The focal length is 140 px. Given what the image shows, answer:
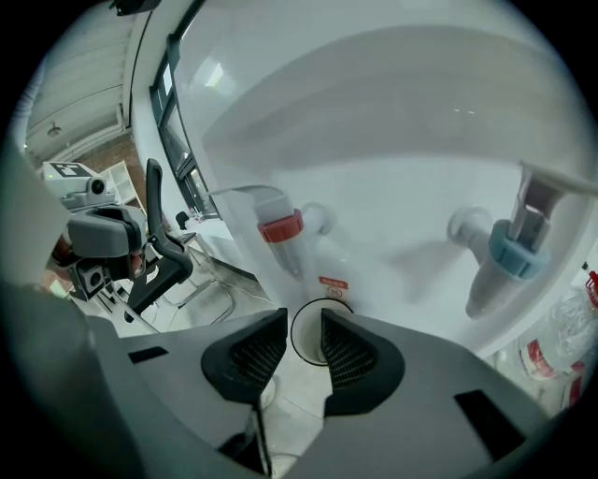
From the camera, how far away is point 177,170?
1.383m

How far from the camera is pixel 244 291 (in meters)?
0.968

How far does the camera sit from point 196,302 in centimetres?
94.5

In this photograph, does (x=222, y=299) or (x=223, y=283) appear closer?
(x=222, y=299)

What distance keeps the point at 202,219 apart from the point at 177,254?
1268mm

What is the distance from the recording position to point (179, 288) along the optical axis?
108.6cm

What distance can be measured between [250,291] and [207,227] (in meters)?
0.823

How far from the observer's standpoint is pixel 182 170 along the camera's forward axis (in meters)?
1.302

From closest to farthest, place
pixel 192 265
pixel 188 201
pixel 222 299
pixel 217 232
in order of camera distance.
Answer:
pixel 192 265 → pixel 222 299 → pixel 217 232 → pixel 188 201

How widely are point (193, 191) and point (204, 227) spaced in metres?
0.677

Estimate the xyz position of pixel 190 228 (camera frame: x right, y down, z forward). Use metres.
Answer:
(-1.379, -0.145, 1.491)

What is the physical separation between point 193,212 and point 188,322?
1.446 meters

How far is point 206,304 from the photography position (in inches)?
36.06

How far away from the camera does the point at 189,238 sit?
3.505 ft

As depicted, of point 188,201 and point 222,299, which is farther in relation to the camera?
point 188,201

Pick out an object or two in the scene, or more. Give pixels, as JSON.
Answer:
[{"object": "blue-collared tap", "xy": [511, 254]}, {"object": "white water dispenser", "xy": [403, 178]}]

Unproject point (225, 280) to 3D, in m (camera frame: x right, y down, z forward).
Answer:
(-0.653, 0.345, 1.117)

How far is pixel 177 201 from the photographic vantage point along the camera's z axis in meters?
1.557
